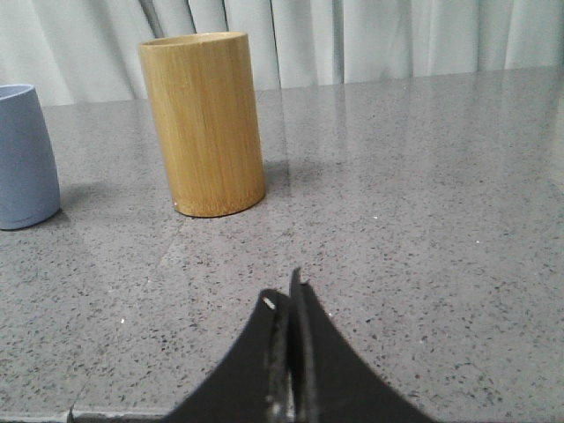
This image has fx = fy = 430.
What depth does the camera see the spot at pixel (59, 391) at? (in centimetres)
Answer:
20.4 cm
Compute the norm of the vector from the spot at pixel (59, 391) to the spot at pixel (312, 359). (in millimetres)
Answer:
176 mm
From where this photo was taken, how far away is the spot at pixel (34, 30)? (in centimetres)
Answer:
74.3 cm
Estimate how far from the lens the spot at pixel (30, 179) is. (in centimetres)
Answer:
34.8 cm
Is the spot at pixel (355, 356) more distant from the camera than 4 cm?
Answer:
yes
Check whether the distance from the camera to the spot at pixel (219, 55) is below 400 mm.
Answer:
yes
